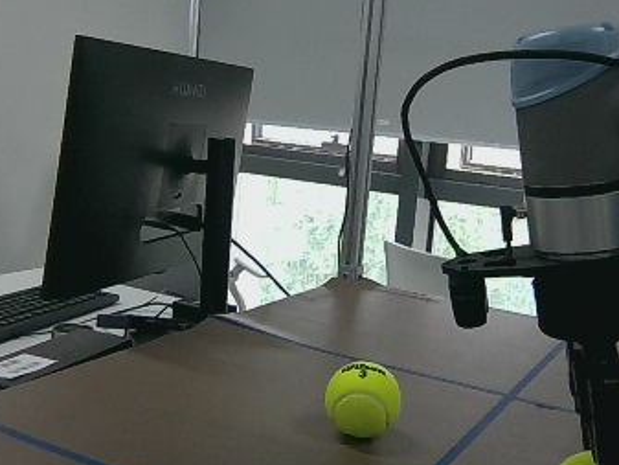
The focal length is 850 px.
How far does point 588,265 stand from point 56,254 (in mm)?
660

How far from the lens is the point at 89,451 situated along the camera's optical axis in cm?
70.5

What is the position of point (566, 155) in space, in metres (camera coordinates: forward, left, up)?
(0.540, -0.165, 0.049)

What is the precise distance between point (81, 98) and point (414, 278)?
131.1 cm

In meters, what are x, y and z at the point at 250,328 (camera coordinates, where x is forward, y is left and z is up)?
(1.089, 0.074, -0.120)

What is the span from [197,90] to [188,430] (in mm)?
624

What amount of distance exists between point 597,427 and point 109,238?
0.71 m

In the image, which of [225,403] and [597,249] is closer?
[597,249]

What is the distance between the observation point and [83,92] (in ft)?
3.24

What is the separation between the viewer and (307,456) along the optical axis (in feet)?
2.39

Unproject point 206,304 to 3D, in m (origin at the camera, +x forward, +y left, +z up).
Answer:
(1.227, 0.146, -0.102)

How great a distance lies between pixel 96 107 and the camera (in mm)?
1016

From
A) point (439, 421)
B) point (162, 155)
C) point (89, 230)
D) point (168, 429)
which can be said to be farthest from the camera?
point (162, 155)

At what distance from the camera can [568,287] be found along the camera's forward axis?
1.791 ft

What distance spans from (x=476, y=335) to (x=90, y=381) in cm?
53.2

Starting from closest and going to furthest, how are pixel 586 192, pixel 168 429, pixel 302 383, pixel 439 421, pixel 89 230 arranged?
pixel 586 192 < pixel 168 429 < pixel 439 421 < pixel 302 383 < pixel 89 230

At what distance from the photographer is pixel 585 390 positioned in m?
0.56

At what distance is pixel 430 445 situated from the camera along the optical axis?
0.78 m

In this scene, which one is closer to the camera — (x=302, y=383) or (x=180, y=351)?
(x=302, y=383)

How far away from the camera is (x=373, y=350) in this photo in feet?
3.44

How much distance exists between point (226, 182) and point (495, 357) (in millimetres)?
446

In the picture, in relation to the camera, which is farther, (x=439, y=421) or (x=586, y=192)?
(x=439, y=421)

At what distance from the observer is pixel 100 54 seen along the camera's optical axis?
39.37 inches
